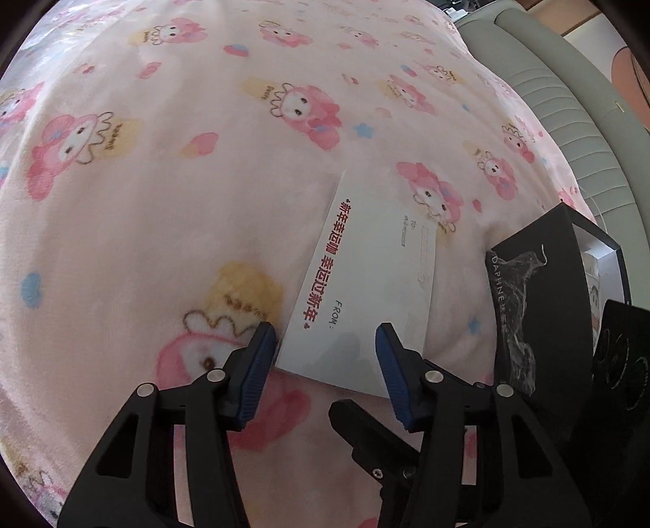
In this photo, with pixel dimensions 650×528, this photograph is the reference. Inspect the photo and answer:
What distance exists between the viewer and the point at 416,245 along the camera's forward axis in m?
0.179

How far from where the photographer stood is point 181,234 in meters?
0.110

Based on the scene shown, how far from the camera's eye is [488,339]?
0.604 feet

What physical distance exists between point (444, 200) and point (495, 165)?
0.153m

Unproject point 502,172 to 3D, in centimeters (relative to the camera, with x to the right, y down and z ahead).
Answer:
(25.4, -13.2, 27.0)

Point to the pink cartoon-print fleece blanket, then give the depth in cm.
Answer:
[162, 195], 11.0 cm

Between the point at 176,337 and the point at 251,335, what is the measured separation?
0.036 meters

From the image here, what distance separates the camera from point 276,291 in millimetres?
124

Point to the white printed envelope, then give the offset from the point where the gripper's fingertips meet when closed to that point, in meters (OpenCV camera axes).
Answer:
(365, 280), offset (0.026, -0.025, 0.020)

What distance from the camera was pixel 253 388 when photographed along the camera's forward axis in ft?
0.257

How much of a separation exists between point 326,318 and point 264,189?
0.273ft

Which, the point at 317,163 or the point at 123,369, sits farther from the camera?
the point at 317,163

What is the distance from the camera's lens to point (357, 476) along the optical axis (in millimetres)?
109

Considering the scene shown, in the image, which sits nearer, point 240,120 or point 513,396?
point 513,396

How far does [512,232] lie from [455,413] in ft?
0.899

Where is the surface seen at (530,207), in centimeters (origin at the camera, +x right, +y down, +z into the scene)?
(30.1, -8.2, 26.3)

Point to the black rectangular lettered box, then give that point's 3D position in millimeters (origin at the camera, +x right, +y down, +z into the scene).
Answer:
[536, 308], at (185, 38, 156)

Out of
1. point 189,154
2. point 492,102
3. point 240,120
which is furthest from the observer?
point 492,102

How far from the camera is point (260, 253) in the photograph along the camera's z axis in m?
0.127

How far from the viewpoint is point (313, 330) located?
0.415ft
